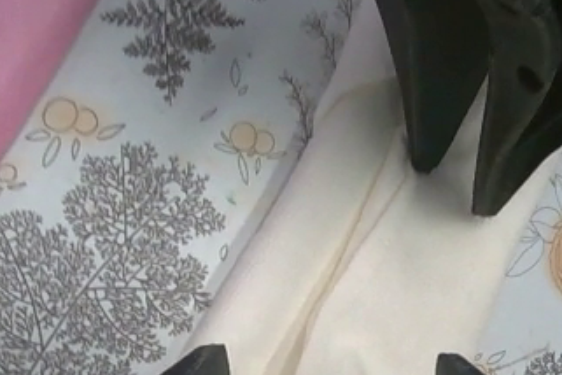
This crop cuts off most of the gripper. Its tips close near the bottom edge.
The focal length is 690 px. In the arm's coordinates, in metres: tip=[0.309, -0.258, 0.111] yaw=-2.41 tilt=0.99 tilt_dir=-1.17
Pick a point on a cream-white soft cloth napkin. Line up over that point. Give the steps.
Cream-white soft cloth napkin: at (370, 274)
Going straight down, the gripper lands at: (207, 346)
Offset right in the picture: about 0.055 m
Offset up in the picture: about 0.026 m
Picture right, in the arm's axes = (cos(yaw), sin(yaw)) = (cos(-2.41), sin(-2.41)) = (-0.744, -0.668)
Picture up, in the arm's axes = (-sin(yaw), cos(yaw)) = (0.668, -0.744)
Move = offset right * picture right + offset up * picture up = 0.055 * (-0.744, -0.668) + 0.026 * (0.668, -0.744) = (-0.024, -0.056) m
Target = tip + move = (0.309, -0.258) + (-0.024, -0.056) = (0.285, -0.314) m
Distance to move = sqrt((-0.024)^2 + (-0.056)^2) = 0.061 m
Lined up before moving (within 0.02 m)? 0.061 >= 0.02, so no
